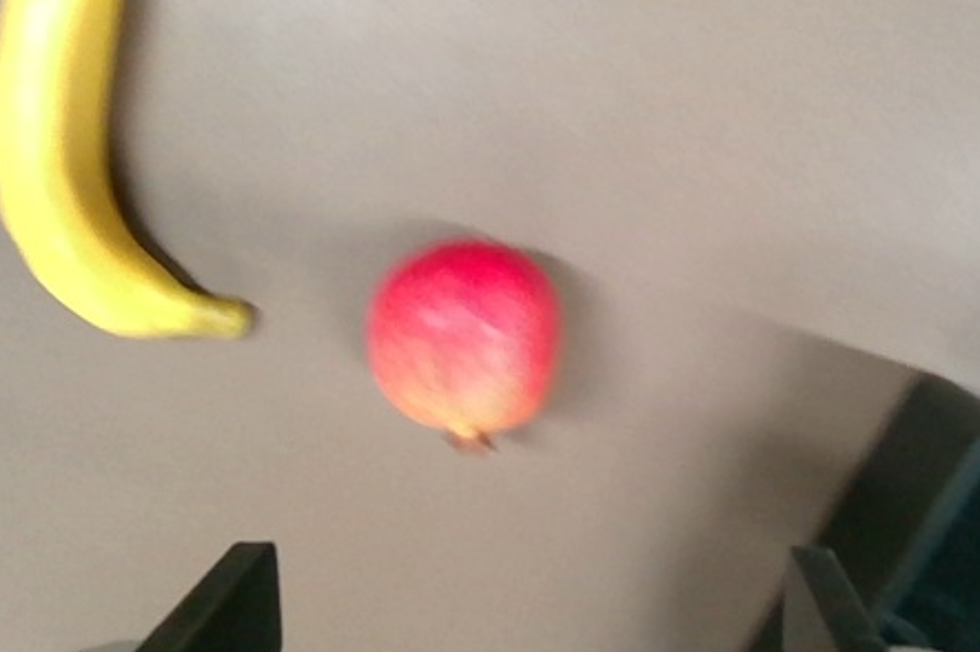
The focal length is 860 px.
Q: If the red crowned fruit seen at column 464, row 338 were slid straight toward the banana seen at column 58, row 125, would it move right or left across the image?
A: left
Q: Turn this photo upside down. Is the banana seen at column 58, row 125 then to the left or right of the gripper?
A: right
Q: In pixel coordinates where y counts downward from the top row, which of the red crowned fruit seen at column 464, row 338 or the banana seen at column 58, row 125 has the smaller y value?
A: the banana
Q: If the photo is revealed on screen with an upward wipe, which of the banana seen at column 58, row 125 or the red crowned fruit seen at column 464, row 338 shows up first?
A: the red crowned fruit
